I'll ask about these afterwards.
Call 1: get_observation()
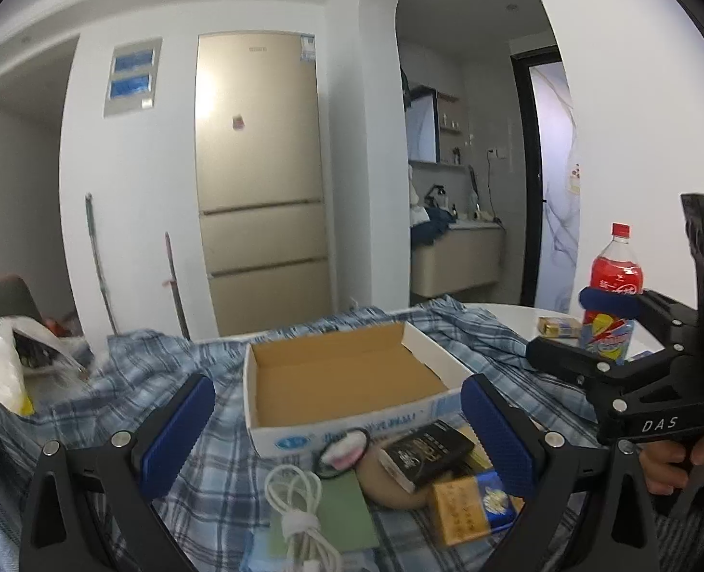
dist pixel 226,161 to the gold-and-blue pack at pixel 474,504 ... 1214 millimeters
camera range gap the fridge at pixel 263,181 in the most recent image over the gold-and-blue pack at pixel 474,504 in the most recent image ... 940 millimeters
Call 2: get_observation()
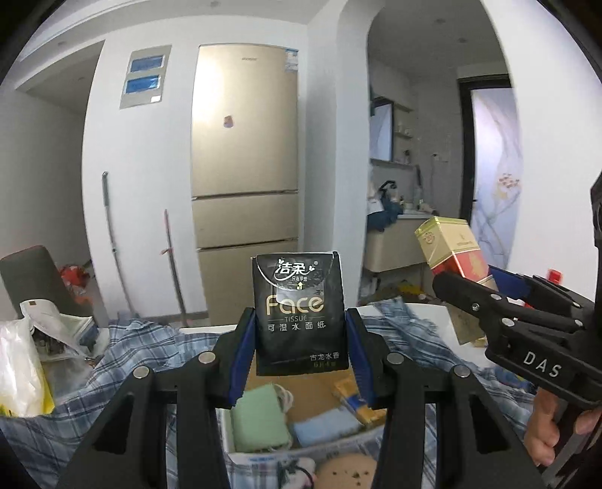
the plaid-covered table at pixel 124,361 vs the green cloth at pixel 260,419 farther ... the plaid-covered table
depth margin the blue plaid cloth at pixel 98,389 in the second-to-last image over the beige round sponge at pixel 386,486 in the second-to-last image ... 58 millimeters
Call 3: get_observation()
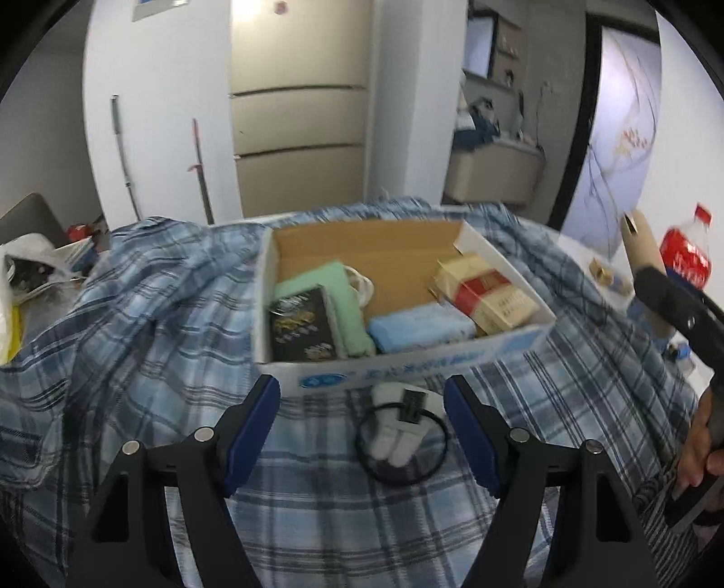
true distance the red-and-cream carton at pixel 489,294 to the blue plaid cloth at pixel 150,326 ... 297 millimeters
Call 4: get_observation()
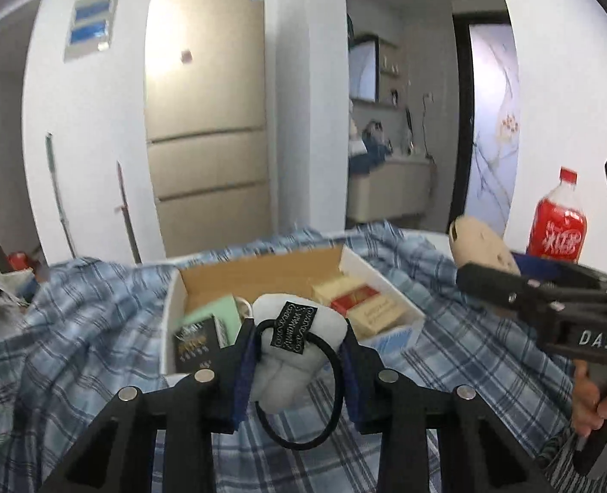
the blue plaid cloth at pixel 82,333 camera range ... 206 millimeters
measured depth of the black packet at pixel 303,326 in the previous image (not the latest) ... 184 millimeters
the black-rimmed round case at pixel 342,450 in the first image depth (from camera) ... 215 millimeters
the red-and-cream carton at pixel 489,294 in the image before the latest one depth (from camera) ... 213 millimeters
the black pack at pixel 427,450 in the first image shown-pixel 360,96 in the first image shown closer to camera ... the black pack at pixel 427,450 in the first image shown
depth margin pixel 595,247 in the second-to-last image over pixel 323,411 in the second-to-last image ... 1211 millimeters
